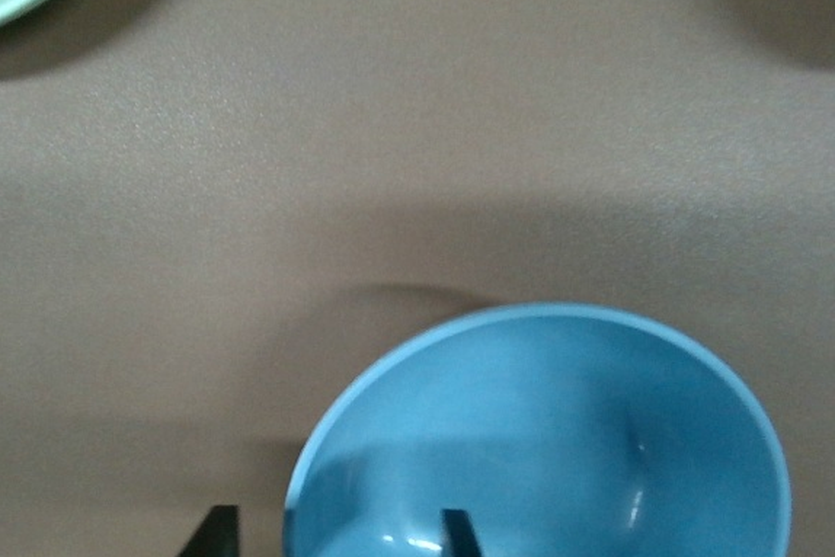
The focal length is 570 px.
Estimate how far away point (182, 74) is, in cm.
17.2
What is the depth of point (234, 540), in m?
0.157
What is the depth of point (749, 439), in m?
0.146
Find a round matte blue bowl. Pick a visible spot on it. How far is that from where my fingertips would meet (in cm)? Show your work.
Where the fingertips would meet: at (338, 555), depth ≈ 16.4 cm
Round matte blue bowl: at (610, 458), depth ≈ 19.0 cm
Ahead = object depth − fingertip depth = 19.0 − 16.4 = 2.6 cm
Right of the fingertips ≈ 9.0 cm
Down from the fingertips ≈ -2.3 cm
Total distance = √(ahead² + right² + down²) = √(2.6² + 9.0² + (-2.3)²) = 9.6 cm
